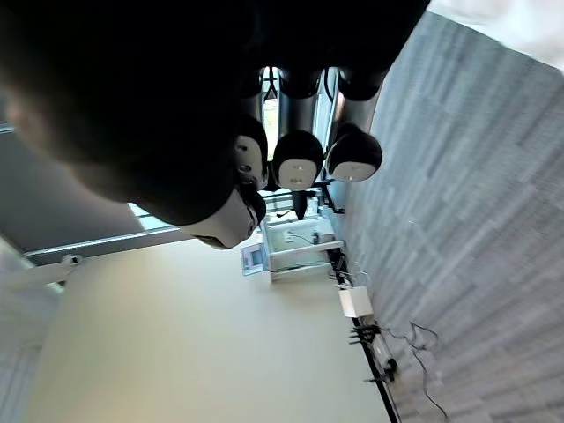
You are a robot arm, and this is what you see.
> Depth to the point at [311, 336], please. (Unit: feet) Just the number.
6.1
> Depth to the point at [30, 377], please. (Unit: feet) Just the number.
5.9
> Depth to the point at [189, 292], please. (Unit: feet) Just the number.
6.8
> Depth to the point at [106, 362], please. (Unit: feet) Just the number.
6.0
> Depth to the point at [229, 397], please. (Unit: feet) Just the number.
5.5
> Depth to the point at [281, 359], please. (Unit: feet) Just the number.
5.9
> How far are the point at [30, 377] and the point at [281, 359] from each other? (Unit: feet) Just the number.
5.7
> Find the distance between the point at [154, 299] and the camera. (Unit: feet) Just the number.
6.8
